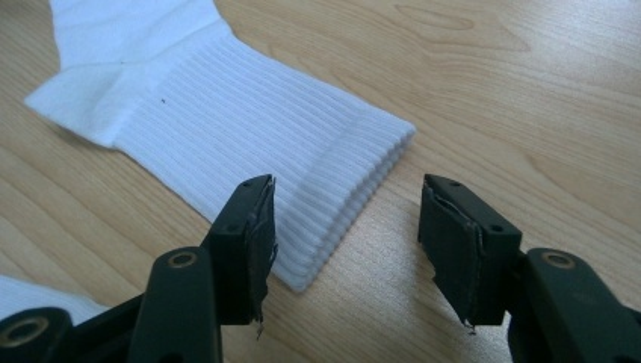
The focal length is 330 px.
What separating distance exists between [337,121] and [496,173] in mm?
62

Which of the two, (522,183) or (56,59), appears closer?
(522,183)

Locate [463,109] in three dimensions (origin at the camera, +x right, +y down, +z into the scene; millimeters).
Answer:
(57, -28, 130)

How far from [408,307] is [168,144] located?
0.111 metres

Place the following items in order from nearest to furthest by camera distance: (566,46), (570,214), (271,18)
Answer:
(570,214), (566,46), (271,18)

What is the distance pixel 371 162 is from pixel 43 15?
200 mm

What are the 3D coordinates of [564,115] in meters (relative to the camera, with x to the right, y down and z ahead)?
(0.093, -0.025, 0.124)

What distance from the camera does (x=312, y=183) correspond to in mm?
120

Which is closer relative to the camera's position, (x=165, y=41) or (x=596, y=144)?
(x=596, y=144)

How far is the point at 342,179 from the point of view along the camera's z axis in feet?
0.383

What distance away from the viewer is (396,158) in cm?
12.3

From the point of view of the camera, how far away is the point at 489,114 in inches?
5.03

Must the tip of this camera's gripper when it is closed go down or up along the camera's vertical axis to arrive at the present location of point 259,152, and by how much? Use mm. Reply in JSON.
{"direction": "up", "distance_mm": 18}

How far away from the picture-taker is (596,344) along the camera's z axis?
0.151 ft

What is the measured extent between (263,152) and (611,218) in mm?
124

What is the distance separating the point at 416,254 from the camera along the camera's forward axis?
0.110m

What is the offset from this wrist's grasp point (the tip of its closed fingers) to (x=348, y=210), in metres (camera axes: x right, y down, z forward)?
(0.001, 0.004, 0.002)

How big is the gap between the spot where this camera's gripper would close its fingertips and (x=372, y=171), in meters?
0.015

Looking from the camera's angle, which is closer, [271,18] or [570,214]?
[570,214]

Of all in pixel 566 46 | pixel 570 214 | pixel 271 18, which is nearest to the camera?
pixel 570 214

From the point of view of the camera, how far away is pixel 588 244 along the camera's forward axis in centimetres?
10.6

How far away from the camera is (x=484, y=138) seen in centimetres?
12.4

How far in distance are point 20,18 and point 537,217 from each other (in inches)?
10.56

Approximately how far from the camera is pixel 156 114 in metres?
0.141

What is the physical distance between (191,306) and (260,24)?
0.144m

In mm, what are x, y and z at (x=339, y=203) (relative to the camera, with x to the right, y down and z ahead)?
(7, 8, 113)

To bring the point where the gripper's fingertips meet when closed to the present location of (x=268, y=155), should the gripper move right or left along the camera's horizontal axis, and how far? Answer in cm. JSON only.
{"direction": "left", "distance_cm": 2.9}
